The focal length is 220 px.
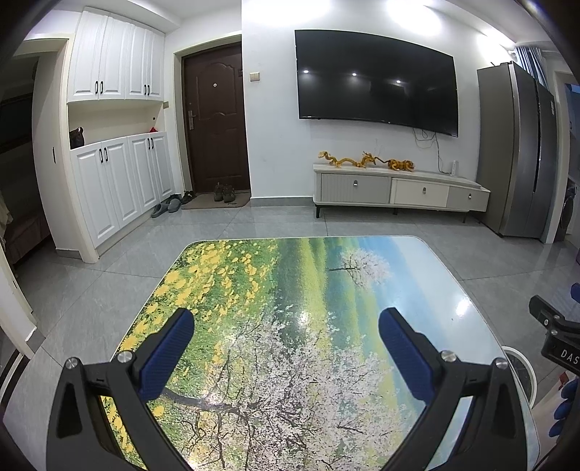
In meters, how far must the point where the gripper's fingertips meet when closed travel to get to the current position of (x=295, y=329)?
0.178

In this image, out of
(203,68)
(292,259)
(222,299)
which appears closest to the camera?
(222,299)

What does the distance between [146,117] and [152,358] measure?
9.686 feet

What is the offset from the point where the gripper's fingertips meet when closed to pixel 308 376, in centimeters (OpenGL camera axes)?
(2.5, -11.7, -9.2)

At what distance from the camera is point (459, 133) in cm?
152.3

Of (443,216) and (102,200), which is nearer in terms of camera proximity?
(102,200)

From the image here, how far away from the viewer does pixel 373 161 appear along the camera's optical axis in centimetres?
173.0

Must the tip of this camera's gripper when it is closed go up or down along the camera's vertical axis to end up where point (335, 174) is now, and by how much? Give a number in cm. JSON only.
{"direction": "up", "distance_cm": 57.4}

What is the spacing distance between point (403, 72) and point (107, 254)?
3.015m

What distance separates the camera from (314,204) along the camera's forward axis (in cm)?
208.5

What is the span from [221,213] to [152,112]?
1678mm

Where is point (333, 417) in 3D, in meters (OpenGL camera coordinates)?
(0.047, -0.178, -0.174)

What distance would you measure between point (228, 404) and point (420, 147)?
7.424 feet

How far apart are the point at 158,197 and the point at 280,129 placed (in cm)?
155.9

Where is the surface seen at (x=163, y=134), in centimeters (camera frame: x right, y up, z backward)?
(-148.3, 131.9, -213.2)

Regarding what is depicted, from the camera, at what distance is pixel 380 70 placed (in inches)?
52.99

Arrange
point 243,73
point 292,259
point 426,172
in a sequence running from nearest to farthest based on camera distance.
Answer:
point 292,259 → point 243,73 → point 426,172

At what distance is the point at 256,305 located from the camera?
1.094ft

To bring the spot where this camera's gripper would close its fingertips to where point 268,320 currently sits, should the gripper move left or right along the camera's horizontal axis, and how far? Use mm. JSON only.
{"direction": "left", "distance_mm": 27}

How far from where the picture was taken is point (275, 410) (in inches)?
7.32

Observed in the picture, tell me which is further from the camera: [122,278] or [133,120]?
[133,120]

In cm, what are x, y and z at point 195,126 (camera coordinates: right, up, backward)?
(-115.3, 147.8, -235.7)

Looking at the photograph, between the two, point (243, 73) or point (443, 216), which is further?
point (443, 216)

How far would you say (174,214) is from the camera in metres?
2.168

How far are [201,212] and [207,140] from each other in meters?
1.011

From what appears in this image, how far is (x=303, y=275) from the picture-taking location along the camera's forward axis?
39.5 centimetres

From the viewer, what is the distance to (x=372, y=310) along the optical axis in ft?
1.008
